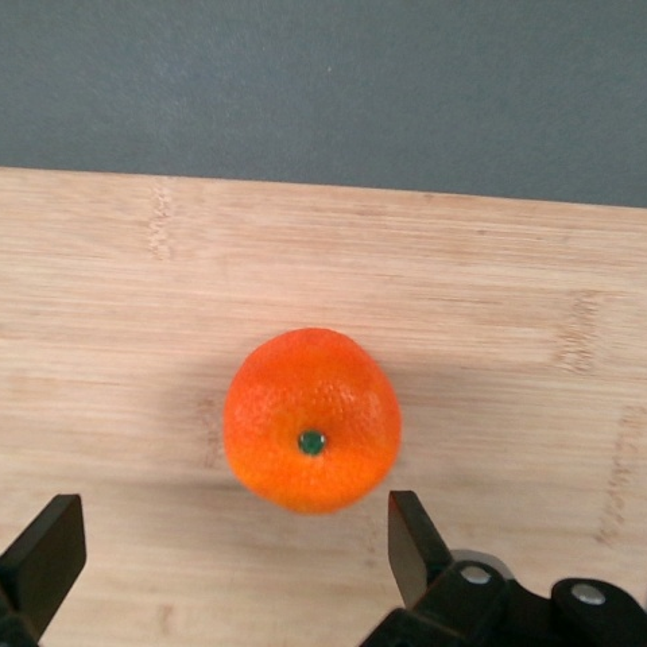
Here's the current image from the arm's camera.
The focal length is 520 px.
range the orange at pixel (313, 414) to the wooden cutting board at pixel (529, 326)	0.110 m
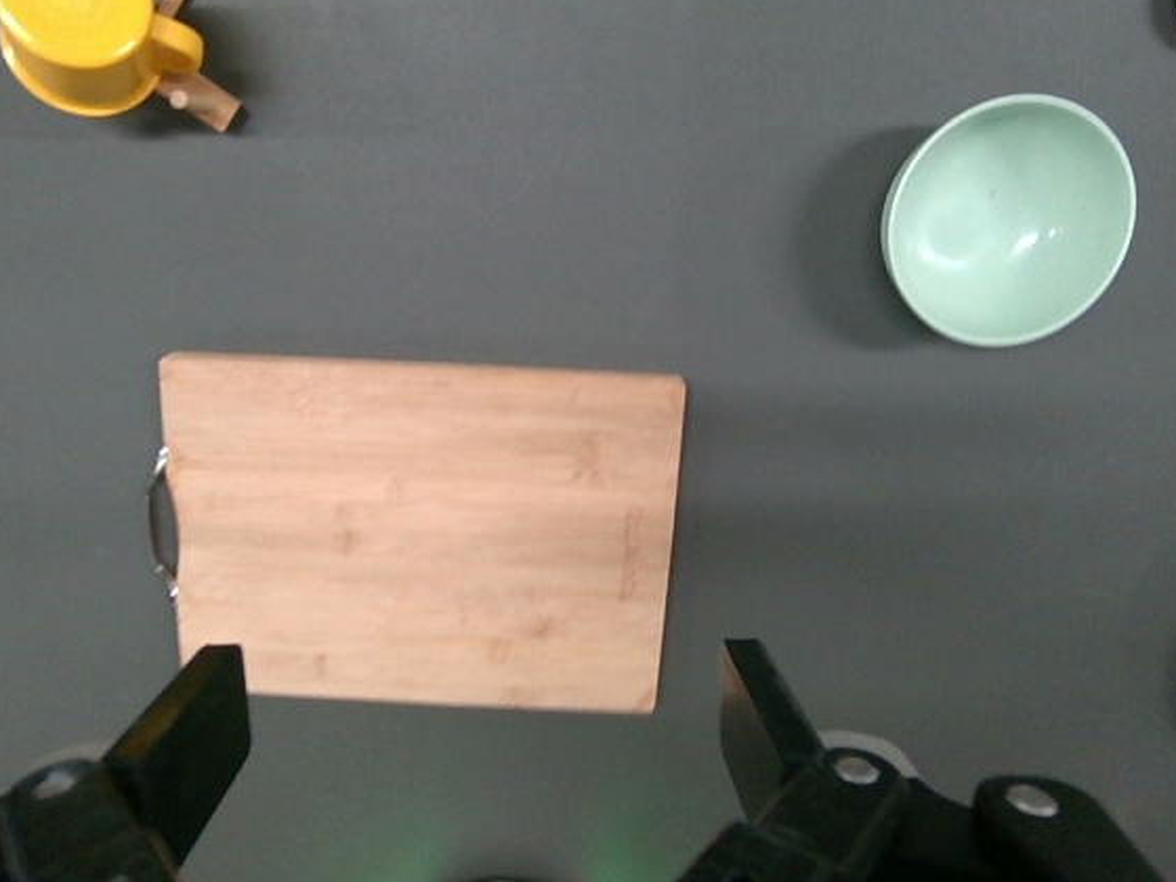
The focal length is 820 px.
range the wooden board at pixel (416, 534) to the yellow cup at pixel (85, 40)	0.329 m
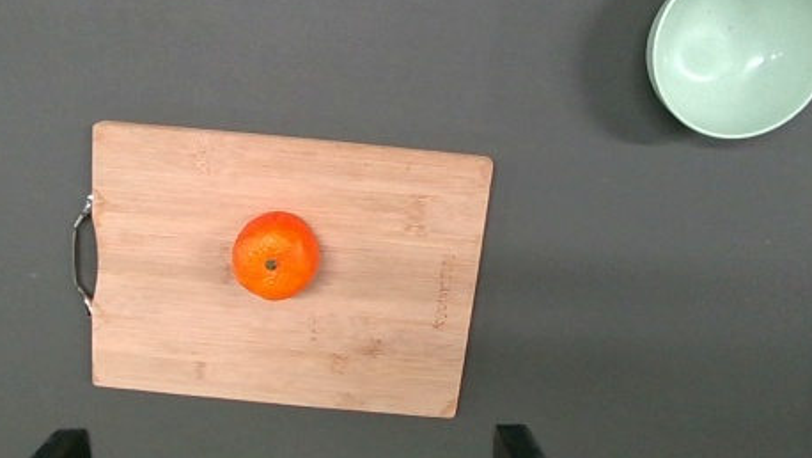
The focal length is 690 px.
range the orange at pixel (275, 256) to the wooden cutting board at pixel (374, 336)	0.132 m
